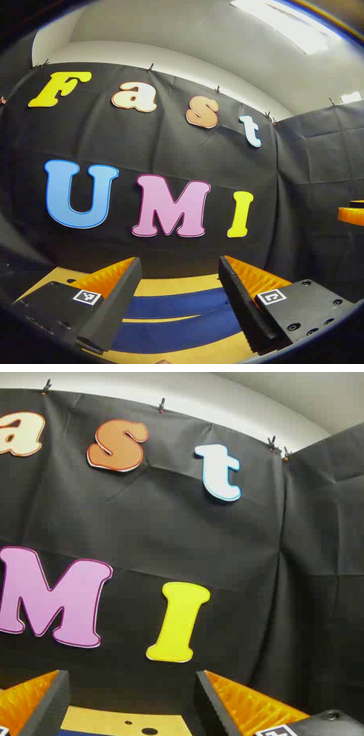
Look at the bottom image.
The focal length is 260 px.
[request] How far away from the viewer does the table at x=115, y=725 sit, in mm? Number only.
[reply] 601
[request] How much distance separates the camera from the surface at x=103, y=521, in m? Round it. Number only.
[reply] 0.70
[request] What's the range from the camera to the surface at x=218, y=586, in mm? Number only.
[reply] 779
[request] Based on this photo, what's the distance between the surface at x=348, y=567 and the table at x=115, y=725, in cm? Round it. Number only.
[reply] 88
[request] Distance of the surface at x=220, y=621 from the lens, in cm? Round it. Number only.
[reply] 77
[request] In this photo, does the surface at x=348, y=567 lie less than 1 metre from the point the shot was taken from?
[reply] Yes.
